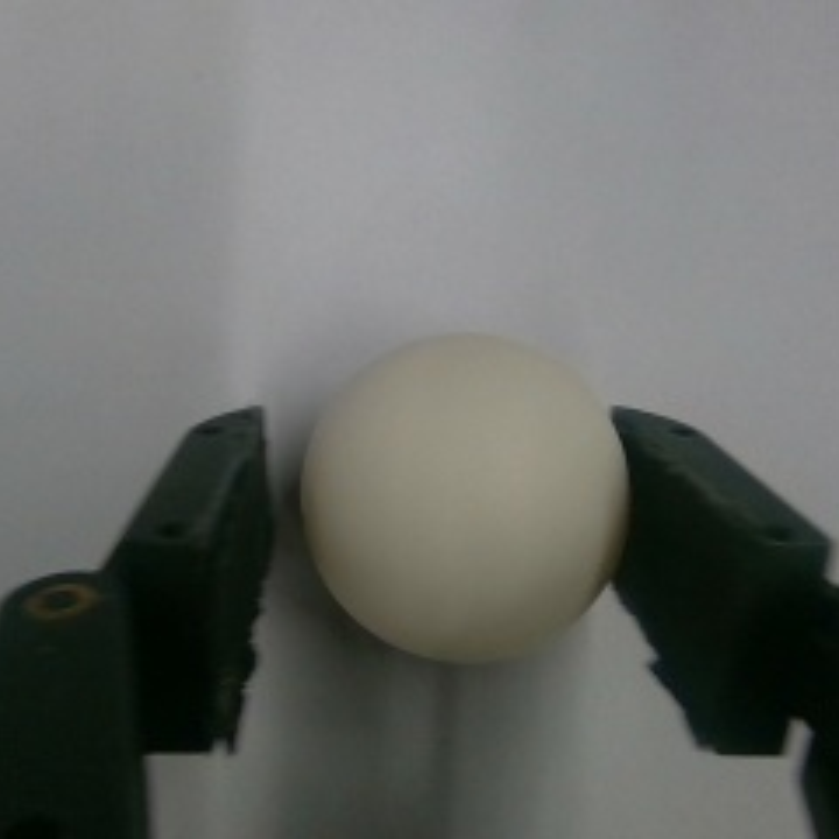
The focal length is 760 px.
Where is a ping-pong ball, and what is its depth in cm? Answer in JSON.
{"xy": [466, 466], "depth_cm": 7.5}
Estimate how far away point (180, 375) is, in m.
0.122
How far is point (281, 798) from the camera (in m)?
0.116
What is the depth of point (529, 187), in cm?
12.5
